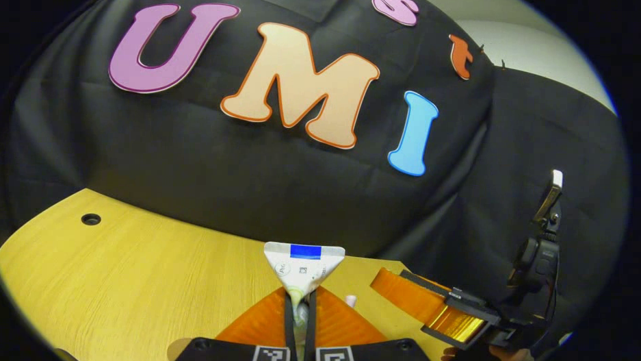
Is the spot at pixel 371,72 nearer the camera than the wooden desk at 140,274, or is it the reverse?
The wooden desk at 140,274
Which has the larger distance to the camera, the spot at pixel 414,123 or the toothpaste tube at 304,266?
The spot at pixel 414,123
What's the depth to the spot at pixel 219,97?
Roughly 0.417 m
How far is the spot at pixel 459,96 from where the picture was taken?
Roughly 0.616 m
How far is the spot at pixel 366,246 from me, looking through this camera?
Roughly 0.673 m
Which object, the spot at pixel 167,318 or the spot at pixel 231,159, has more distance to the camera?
The spot at pixel 231,159
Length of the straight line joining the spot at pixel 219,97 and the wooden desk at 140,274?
Roughly 0.434 m
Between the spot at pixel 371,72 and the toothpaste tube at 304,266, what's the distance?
Roughly 0.574 m
